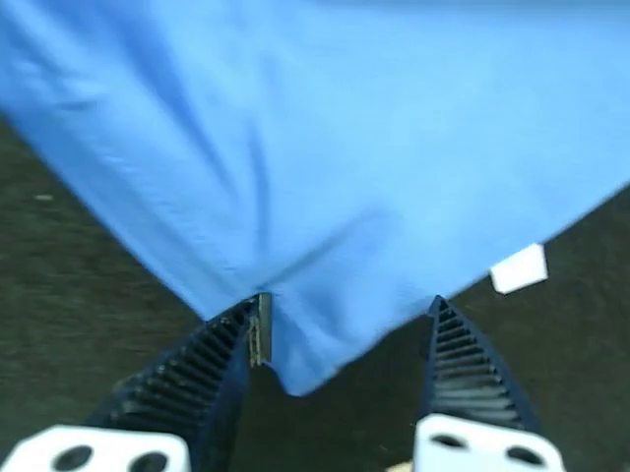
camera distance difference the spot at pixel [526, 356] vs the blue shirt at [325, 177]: 3.2 cm
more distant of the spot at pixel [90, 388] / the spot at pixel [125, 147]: the spot at pixel [90, 388]
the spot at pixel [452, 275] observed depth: 13.8 cm
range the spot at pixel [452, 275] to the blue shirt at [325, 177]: 5.0 cm
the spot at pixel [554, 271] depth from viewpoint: 14.5 cm
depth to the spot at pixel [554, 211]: 14.1 cm
